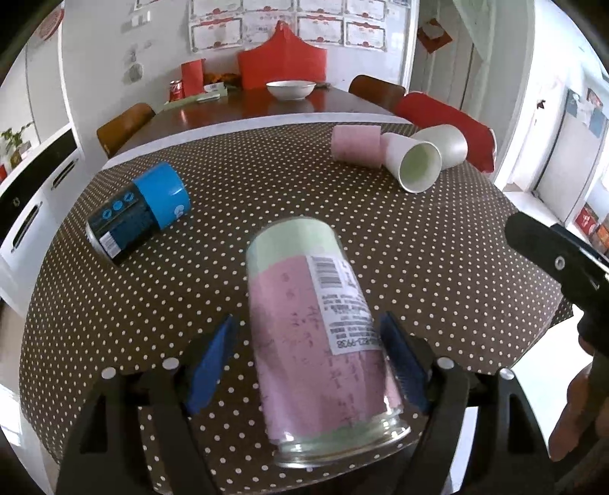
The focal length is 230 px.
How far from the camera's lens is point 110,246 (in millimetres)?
166

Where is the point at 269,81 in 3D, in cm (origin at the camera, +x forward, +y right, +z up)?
(87.5, -17.4, 81.7)

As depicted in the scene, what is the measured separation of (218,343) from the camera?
87 millimetres

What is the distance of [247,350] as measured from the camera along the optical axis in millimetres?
156

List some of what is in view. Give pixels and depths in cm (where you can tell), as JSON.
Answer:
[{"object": "pale cup", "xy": [445, 147], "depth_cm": 29.6}, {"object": "white cup", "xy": [412, 165], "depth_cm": 29.2}, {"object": "pink cup", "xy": [356, 147], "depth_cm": 29.5}, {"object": "bowl", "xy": [291, 89], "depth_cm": 62.6}, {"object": "glass cup", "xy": [319, 335]}]

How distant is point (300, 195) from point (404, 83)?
1564 millimetres

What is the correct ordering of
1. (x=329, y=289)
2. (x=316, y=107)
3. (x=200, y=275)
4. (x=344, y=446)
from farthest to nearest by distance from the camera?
(x=316, y=107)
(x=200, y=275)
(x=329, y=289)
(x=344, y=446)

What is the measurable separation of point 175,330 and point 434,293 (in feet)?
0.740

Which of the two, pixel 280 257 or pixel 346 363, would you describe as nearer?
pixel 346 363

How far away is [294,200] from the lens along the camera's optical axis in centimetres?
26.9

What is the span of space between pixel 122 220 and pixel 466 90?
2471 millimetres

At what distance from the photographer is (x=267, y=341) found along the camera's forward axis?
0.096 meters

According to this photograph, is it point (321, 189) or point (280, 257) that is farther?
point (321, 189)

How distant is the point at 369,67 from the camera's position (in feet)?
3.474

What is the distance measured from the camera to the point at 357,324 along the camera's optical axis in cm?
9.5

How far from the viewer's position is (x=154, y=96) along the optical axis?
2.814 ft

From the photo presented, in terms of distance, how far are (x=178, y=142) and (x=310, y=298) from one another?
50.1 cm

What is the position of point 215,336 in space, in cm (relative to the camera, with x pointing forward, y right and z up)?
(8.7, -3.7, -3.4)
